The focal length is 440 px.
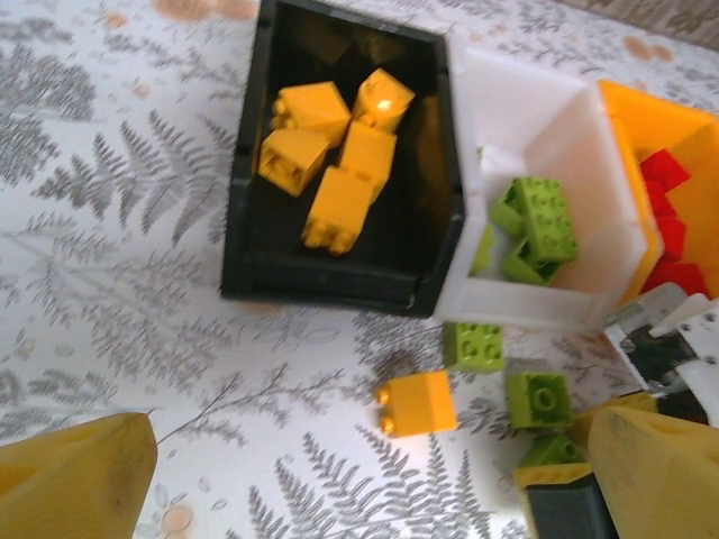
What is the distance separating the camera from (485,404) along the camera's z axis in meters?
0.28

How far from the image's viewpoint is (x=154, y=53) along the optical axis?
1.019ft

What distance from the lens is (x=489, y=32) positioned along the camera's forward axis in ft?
1.44

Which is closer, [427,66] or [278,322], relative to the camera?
[278,322]

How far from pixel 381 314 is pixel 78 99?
0.24 m

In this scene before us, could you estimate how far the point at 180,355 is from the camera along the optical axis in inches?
9.29

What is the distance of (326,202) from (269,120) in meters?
0.08

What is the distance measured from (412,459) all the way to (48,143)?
0.942 ft

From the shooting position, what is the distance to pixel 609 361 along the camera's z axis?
318 millimetres

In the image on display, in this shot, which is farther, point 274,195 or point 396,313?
point 274,195

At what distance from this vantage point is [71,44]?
0.29m

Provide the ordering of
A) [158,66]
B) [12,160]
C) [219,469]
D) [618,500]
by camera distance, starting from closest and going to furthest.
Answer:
[618,500] → [219,469] → [12,160] → [158,66]

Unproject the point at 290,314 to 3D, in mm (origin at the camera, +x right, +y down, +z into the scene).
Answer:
(-44, 27, 263)

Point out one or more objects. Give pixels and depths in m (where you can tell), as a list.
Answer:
- loose orange-yellow brick (416, 404): 0.237 m
- white bin (539, 303): 0.270 m
- patterned counter (124, 225): 0.255 m
- orange bin (629, 124)
- black bin (337, 286): 0.239 m

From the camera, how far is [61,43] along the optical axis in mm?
292

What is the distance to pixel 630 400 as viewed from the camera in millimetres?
245

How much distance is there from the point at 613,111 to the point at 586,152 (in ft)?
0.12

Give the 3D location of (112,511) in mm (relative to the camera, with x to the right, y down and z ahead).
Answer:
(-46, 45, 80)
